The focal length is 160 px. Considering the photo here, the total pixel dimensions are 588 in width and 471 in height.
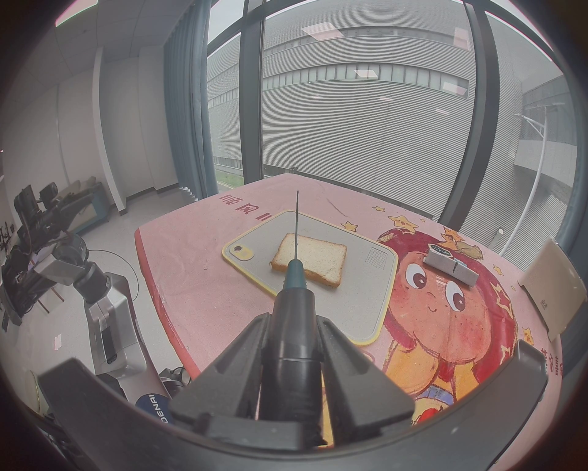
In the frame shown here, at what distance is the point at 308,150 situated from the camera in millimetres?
1033

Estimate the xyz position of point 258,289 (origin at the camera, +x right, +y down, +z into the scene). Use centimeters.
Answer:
(-4.6, 7.1, 20.0)

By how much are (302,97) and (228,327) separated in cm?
124.3

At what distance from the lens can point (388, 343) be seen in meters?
0.141

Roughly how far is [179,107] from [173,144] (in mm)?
947

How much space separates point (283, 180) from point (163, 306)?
533 millimetres

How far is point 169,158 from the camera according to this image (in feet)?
7.655

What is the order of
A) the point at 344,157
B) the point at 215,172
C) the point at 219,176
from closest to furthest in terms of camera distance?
the point at 344,157
the point at 215,172
the point at 219,176

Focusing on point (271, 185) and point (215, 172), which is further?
point (215, 172)

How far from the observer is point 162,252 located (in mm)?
242

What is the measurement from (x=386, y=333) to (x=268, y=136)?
4.743 feet

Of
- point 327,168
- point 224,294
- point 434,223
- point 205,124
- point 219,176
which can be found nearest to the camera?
point 224,294

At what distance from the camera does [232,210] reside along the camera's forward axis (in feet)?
1.228

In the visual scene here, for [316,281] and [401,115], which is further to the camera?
[401,115]

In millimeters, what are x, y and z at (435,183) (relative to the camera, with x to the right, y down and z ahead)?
(724, -265, 621)

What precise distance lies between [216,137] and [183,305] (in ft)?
7.022

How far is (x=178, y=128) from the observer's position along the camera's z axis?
155.1 cm

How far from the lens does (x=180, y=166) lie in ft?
6.821

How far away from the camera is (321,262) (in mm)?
222

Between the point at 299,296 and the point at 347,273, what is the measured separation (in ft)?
0.556

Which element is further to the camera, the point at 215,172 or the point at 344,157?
the point at 215,172

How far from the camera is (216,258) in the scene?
0.241 m

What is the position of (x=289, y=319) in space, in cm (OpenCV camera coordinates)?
(-0.2, 3.8, 6.7)
